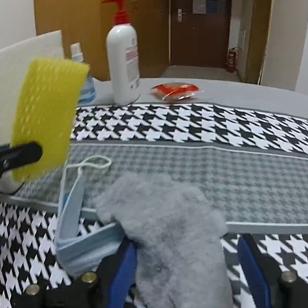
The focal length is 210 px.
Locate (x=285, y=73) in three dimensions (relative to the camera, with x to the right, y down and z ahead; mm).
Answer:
(888, -619, 1170)

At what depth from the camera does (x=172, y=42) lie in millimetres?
3380

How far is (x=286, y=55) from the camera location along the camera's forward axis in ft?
3.691

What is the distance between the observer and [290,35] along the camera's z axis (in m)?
1.024

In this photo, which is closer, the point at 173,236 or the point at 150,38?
the point at 173,236

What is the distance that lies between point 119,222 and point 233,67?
3.695 m

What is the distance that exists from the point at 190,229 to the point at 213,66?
12.745ft

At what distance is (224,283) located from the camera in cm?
10.1

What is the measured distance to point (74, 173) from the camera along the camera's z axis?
0.227m

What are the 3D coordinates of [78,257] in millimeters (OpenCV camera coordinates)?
(-54, 67, 121)

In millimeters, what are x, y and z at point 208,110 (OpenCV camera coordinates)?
(85, -72, 322)

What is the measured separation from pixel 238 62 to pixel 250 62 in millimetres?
767

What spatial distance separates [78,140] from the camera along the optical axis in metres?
0.287

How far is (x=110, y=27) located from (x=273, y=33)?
4.371 ft

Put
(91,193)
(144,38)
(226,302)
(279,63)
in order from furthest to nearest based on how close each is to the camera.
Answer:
(144,38)
(279,63)
(91,193)
(226,302)

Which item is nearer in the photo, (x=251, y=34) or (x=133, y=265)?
(x=133, y=265)

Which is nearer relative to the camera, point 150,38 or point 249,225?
point 249,225

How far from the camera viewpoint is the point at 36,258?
0.470 feet

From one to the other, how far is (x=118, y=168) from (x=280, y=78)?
5.025 feet

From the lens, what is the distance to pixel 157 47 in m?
2.704

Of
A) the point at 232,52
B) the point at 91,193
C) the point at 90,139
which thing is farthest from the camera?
the point at 232,52

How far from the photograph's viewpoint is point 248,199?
0.567 feet

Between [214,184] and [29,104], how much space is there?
0.184 meters
